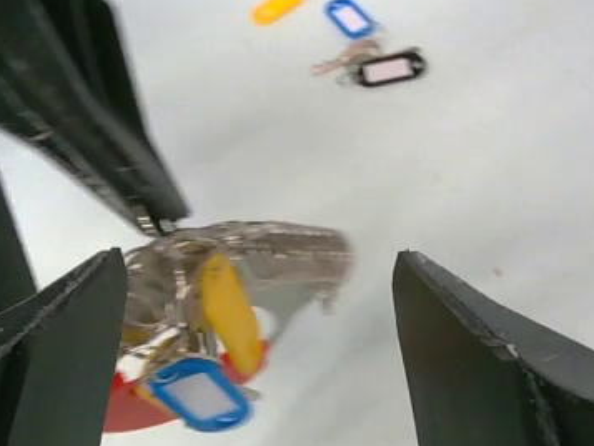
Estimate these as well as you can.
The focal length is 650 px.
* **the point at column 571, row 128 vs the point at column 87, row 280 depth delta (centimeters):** 29.0
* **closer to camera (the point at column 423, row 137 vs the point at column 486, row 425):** point at column 486, row 425
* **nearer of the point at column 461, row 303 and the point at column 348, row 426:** point at column 461, row 303
